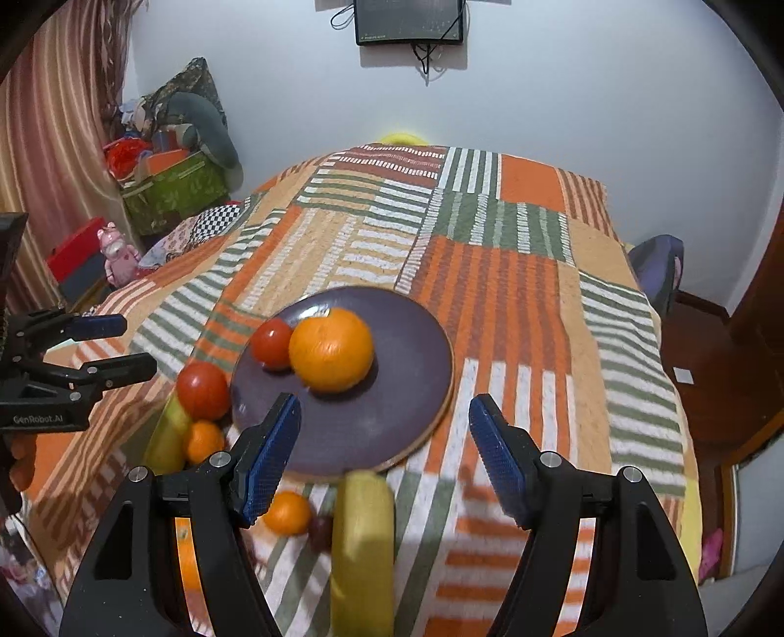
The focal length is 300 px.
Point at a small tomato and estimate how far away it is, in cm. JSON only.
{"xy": [271, 342], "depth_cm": 24.3}
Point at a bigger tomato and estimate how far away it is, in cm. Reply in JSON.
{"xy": [202, 390], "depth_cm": 20.1}
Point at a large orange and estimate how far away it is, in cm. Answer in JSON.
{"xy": [331, 351], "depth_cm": 21.3}
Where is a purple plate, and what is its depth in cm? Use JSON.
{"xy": [402, 382], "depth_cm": 23.8}
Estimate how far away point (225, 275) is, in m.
0.399
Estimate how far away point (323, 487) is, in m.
0.188
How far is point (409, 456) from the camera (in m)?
0.199
